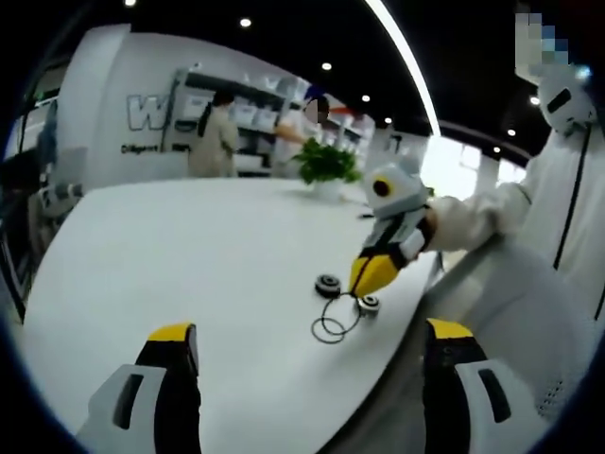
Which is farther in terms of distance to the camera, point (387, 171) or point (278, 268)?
point (278, 268)

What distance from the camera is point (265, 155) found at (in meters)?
3.02

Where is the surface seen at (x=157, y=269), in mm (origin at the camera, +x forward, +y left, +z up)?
(259, 248, -61)

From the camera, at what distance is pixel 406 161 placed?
0.22 m

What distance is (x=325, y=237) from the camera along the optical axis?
535mm

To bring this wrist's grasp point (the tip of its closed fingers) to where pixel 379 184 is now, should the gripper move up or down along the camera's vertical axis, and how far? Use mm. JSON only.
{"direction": "up", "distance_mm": 118}

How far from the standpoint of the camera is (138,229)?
1.155 feet

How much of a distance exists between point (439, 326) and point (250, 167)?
9.252 ft

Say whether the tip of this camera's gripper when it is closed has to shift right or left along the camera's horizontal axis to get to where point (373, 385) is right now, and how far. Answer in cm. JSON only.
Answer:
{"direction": "right", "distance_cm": 6.9}

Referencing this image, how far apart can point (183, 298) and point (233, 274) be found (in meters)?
0.10

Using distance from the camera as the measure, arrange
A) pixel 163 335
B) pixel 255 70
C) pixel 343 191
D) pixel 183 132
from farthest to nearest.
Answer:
pixel 255 70, pixel 183 132, pixel 343 191, pixel 163 335

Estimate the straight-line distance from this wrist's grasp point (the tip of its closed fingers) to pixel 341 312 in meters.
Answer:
0.17

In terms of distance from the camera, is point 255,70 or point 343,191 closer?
point 343,191

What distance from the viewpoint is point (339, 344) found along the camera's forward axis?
0.701 feet

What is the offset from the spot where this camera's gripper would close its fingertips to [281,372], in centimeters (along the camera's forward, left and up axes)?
(5.1, 3.0, -8.4)

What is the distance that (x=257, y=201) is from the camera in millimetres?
751

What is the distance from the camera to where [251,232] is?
47.9 cm

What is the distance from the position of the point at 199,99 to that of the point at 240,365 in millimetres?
2300

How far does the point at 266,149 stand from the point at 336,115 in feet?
5.12

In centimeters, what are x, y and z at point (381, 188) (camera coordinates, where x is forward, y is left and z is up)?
(23.6, -9.4, 5.5)

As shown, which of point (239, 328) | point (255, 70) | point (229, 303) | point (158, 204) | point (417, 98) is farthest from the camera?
point (417, 98)

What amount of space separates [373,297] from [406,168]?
0.19 metres

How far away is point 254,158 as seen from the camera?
263.0 centimetres

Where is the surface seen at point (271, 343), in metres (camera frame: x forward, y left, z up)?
(0.200, 0.040, -0.127)

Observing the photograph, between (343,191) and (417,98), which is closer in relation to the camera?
(343,191)

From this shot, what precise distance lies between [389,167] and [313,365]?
24.7 cm

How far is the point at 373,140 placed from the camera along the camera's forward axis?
15.812 ft
